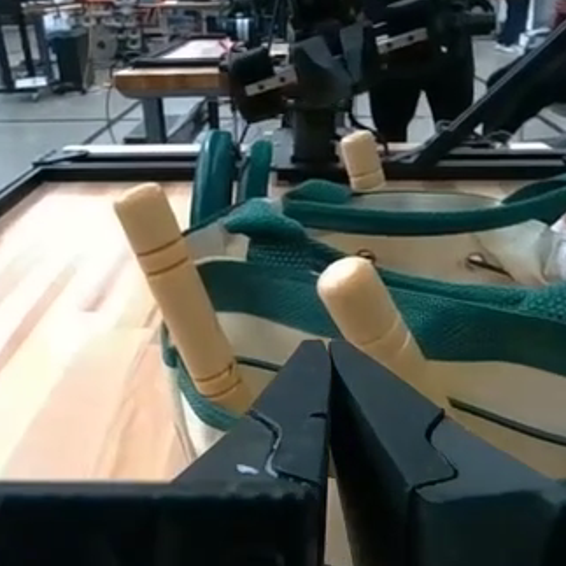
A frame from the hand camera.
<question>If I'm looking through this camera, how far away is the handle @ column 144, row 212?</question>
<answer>7.0 inches</answer>
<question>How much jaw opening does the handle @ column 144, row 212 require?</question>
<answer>0.6 inches</answer>
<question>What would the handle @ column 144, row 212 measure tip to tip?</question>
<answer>3.0 inches</answer>
